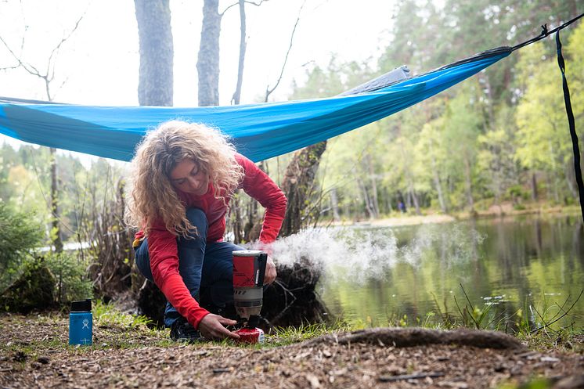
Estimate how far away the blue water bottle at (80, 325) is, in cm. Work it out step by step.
Edges: (80, 300), (80, 345)
True size ~ 16.5 cm
Apparent size = 345 - 300 = 45 px
Focal length ~ 500 px
Depth = focal length * true size / apparent size = 500 * 16.5 / 45 = 183.3 cm
